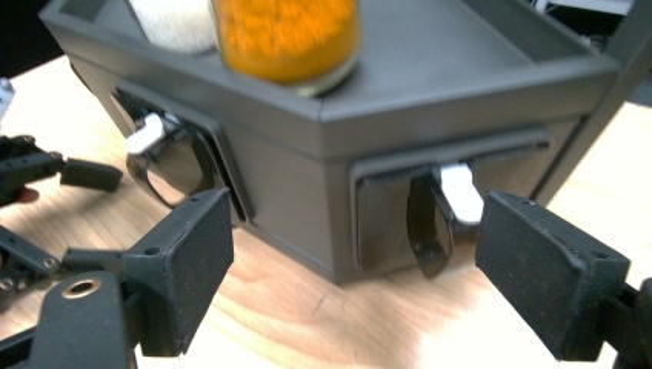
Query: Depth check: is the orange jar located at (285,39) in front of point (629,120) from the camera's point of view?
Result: yes
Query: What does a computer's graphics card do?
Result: It processes and renders images for output to a display.
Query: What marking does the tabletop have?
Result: It has a light wood grain pattern.
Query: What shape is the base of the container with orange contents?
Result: Round
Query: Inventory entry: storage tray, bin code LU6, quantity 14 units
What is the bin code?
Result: LU6
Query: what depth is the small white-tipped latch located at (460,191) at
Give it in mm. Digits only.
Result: 114
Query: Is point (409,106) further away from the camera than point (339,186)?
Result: no
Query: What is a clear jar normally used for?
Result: It is normally used to store and display things such as food or spices.
